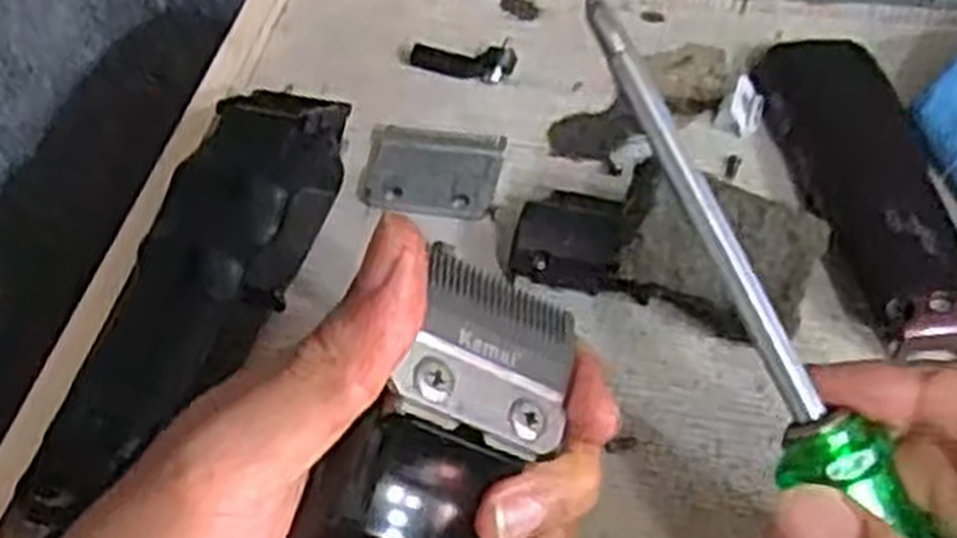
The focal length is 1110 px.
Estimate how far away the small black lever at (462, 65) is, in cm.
42.8
